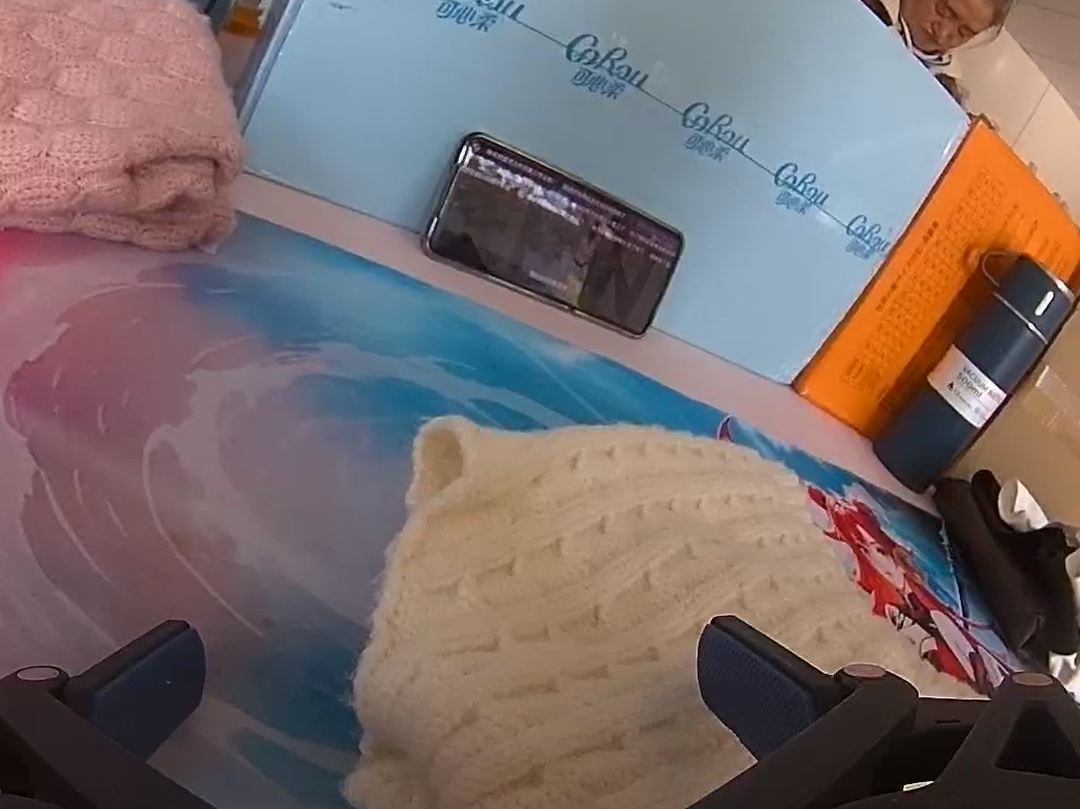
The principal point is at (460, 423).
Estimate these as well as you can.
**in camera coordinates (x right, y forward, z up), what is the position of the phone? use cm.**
(3.2, 42.8, 12.5)

